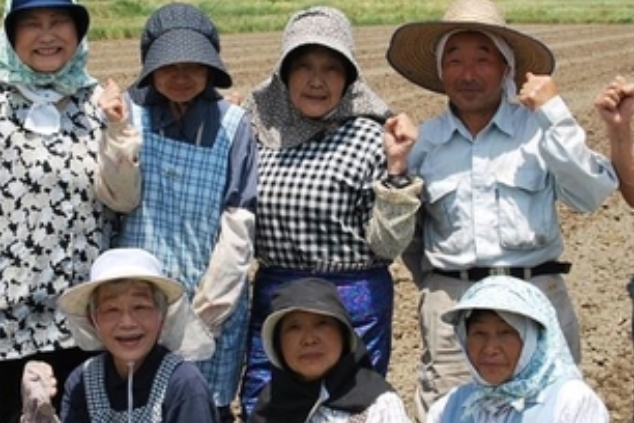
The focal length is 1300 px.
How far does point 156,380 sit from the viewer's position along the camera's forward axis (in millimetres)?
3821

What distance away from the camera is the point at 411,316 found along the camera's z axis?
25.7 ft

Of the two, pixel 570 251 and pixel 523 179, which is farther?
pixel 570 251

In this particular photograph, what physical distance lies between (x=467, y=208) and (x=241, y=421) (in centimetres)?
123

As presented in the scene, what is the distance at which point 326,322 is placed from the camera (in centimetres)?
357

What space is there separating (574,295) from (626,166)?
4547mm

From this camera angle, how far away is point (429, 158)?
398 cm

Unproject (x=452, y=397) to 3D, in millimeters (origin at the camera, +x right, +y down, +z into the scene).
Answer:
(383, 523, 3645)

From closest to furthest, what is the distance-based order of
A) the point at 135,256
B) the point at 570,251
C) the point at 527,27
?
the point at 135,256
the point at 570,251
the point at 527,27

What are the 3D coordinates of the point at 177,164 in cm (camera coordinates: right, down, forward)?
(-44, -15, 406)

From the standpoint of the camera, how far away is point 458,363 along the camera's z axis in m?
3.99

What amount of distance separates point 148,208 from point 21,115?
0.49 meters

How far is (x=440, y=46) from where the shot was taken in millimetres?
3944

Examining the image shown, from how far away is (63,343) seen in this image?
4.09 m

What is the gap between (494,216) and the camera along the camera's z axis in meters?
3.89

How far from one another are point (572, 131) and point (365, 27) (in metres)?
35.0

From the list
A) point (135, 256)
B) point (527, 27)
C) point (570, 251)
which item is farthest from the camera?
point (527, 27)

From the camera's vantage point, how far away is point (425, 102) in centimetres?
1728

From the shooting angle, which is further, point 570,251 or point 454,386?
point 570,251

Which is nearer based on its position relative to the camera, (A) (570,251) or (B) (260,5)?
(A) (570,251)

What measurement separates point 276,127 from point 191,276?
55 centimetres

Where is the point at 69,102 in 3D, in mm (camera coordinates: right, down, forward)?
(-791, -347, 4140)

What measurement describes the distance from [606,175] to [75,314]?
162 centimetres
